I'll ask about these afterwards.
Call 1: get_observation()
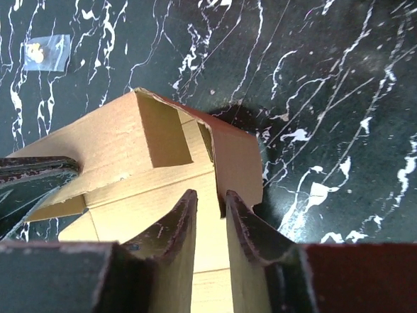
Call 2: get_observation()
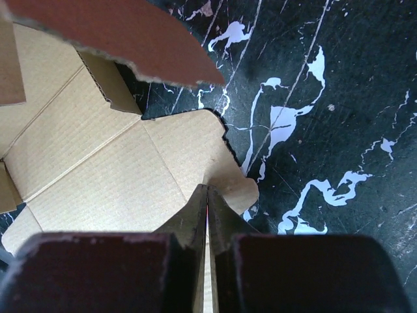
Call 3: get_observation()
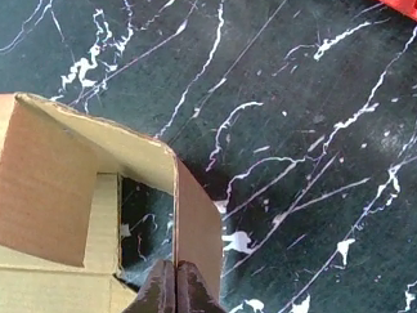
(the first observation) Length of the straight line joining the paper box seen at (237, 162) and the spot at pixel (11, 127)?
Around 0.332 m
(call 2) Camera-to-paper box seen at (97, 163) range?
Around 0.185 m
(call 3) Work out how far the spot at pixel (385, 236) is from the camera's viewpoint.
Around 0.219 m
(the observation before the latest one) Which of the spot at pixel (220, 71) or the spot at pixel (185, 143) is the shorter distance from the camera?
The spot at pixel (220, 71)
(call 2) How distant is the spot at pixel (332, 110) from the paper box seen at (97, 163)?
Around 0.157 m
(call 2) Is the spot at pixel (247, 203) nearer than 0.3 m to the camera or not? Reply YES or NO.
YES
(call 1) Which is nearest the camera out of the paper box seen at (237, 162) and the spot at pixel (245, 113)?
The paper box seen at (237, 162)
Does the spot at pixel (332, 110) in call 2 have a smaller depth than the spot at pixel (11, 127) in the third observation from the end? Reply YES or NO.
YES
